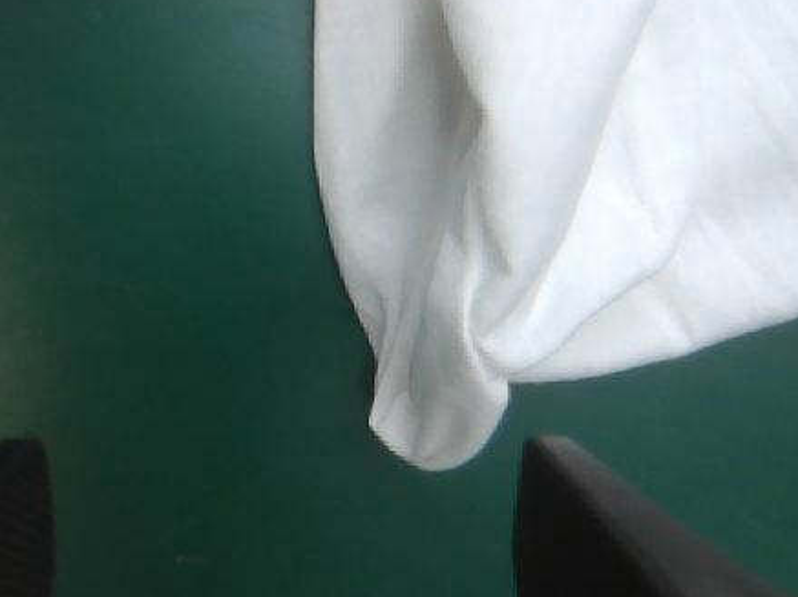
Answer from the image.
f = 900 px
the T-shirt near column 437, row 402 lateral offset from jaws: right: 3.4 centimetres
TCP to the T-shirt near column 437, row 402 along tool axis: 8.0 centimetres
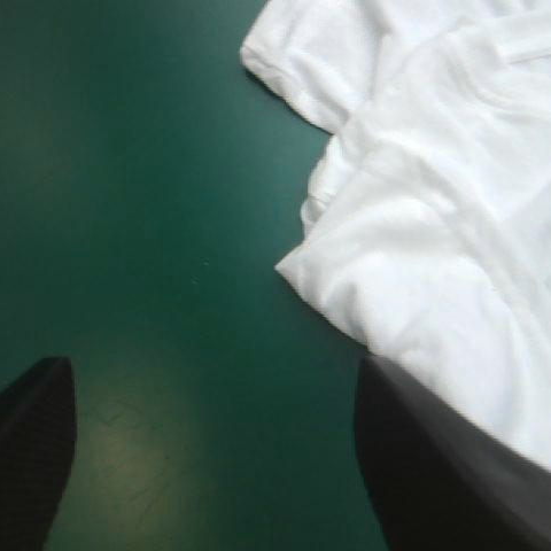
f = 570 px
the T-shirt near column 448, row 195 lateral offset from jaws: right: 12.1 centimetres
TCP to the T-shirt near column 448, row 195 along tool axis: 18.3 centimetres
